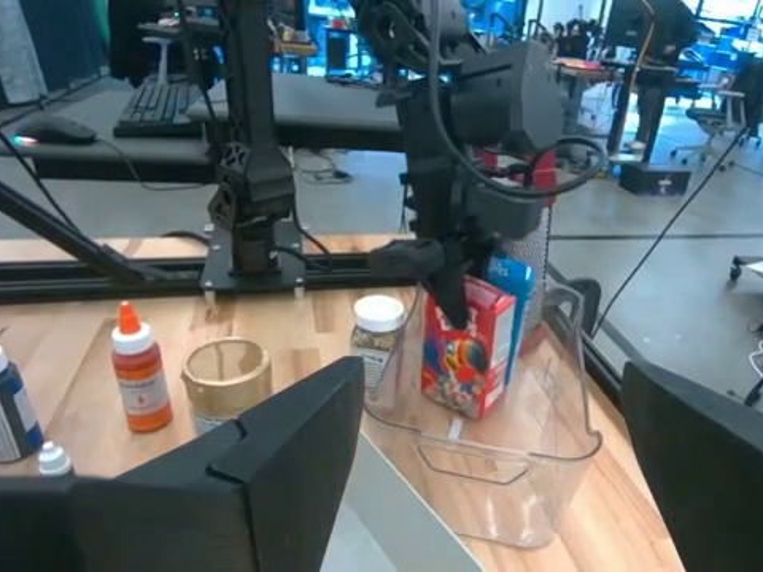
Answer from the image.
Tell me which way, left or right, the TCP should go for the red-capped bottle at 139,372.
A: right
B: left
B
In which lateral direction, left or right, does the blue bottle at 2,413 sit relative to the gripper?
A: left
B: right
A
How far left/right must the TCP travel to sit in line with the red cereal carton at 464,351? In mm, please.
Left: 3 mm
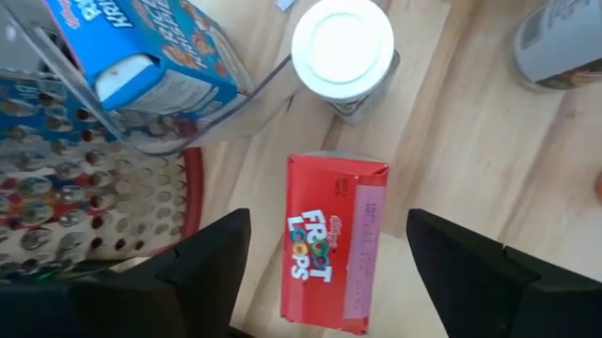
Tell me which way, left or right, the TCP should go for the blue cereal carton at 162,67.
A: left
B: right
A
How far left/right must the TCP travel to sit in line with the red carton at 337,186? In mm, please.
Right: 3 mm
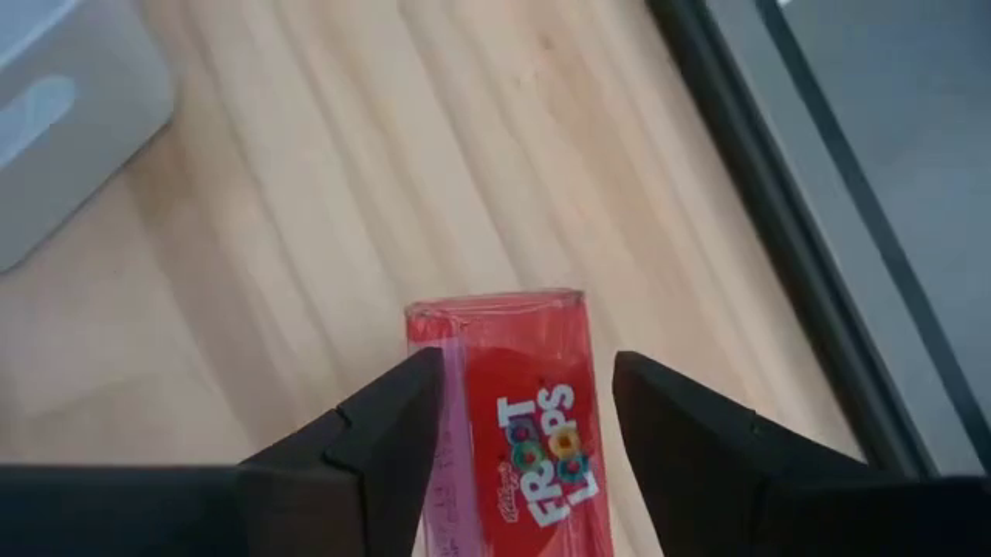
How far left/right must the TCP travel to sit in line with the red cereal carton at 517,503? In mm, please.
Left: 5 mm
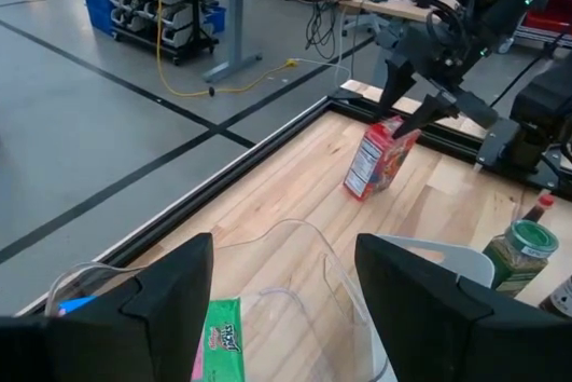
How far left/right must the TCP travel to sit in line with the red carton at 382,150?
A: left: 164 mm
B: right: 164 mm
B
